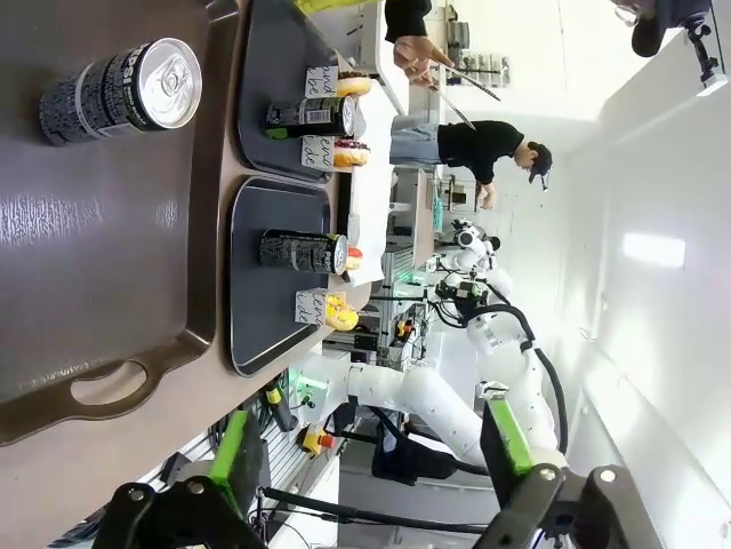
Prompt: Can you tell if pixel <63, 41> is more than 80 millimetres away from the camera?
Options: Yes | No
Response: Yes

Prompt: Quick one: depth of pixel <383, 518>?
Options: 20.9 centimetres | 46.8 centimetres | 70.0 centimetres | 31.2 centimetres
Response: 70.0 centimetres

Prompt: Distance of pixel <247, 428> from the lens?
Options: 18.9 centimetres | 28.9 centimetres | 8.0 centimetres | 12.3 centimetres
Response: 12.3 centimetres

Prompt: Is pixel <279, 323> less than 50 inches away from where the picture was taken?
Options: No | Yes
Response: Yes

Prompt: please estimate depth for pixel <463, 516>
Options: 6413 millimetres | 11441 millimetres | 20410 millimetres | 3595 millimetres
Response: 3595 millimetres

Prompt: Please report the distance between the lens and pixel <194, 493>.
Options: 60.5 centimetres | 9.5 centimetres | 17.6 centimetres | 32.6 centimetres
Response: 9.5 centimetres

